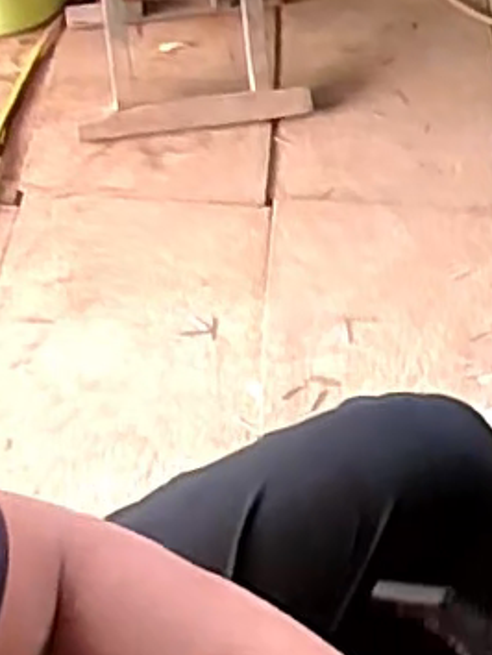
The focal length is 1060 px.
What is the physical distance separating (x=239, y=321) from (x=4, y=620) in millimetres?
859

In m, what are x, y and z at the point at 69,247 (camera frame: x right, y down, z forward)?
(-0.198, -0.092, 1.212)

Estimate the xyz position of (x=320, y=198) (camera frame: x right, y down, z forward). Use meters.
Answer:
(0.089, -0.153, 1.252)

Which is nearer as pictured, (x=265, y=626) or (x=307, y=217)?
(x=265, y=626)

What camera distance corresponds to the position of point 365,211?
124.3 centimetres

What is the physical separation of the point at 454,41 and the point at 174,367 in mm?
609

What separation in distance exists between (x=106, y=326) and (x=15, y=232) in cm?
17.4

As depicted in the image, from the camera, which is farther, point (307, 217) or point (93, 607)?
point (307, 217)

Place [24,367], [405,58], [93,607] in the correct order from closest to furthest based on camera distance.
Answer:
[93,607] < [24,367] < [405,58]

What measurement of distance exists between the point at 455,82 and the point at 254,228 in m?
0.345

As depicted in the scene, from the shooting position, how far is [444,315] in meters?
1.166

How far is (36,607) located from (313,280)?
914mm

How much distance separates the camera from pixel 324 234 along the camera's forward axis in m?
1.235

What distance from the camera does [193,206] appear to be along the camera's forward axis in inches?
49.41

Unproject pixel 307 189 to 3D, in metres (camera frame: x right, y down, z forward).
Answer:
(0.074, -0.165, 1.258)

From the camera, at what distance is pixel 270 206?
1.253 m

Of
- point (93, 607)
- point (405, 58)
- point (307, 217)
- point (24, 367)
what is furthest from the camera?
point (405, 58)

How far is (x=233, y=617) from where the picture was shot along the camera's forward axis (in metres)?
0.322

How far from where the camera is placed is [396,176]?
1.269m

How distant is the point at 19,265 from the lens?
3.915 ft

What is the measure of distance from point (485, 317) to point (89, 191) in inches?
19.05

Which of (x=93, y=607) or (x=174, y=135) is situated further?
(x=174, y=135)

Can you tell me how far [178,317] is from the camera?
115.5 cm
